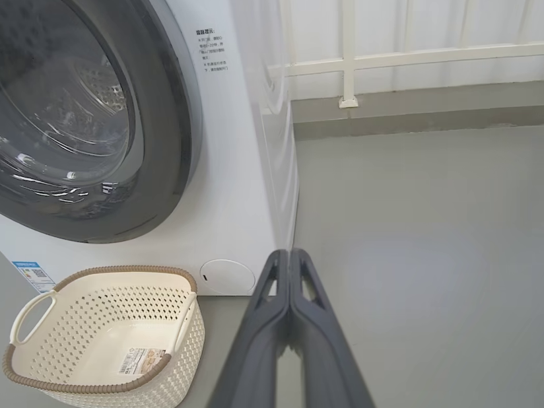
Q: Based on this photo, what's the distance between the point at column 389, row 326 and the point at column 411, row 232? (Unit: centimetres) Number only.
A: 26.3
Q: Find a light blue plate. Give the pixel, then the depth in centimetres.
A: Light blue plate not visible
Q: I'm wondering how far the point at column 56, row 9 is from the point at column 242, row 199. (Unit: centimetres) Number only.
A: 31.7
Q: What is the direct line distance between the low kerb at column 483, row 110 and the point at column 299, row 224? (Unit: centimetres) Number only.
A: 77.4
